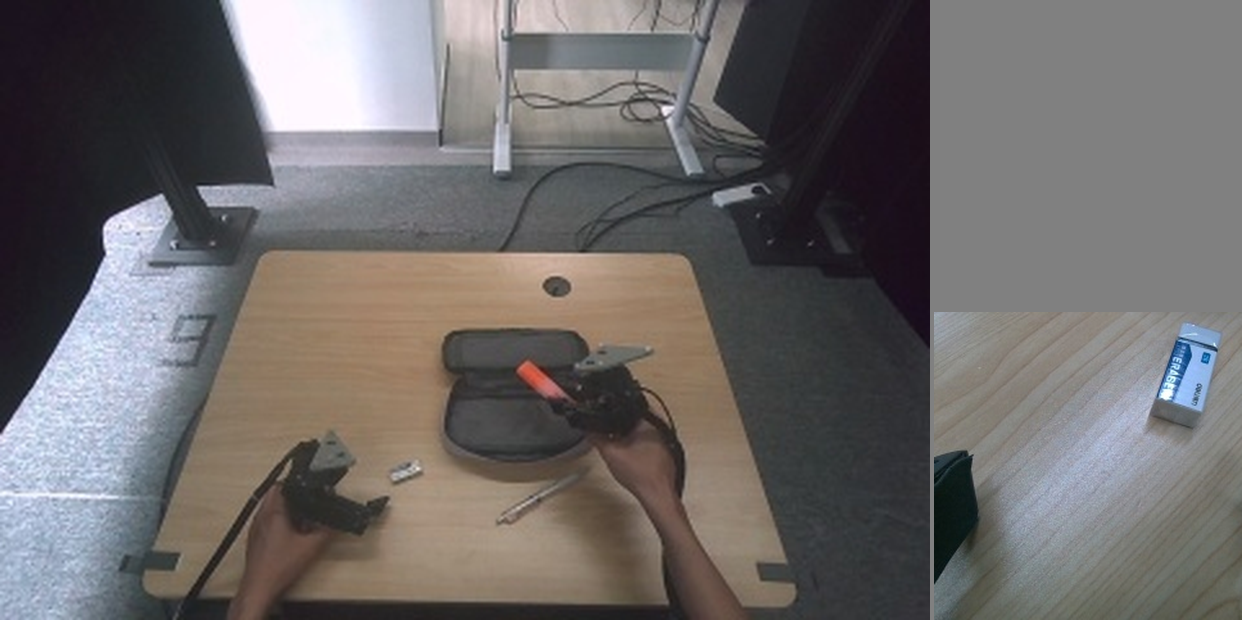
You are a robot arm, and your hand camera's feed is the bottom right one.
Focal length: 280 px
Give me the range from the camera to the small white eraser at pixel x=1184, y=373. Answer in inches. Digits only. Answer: 4.1
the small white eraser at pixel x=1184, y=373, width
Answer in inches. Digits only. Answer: 0.7
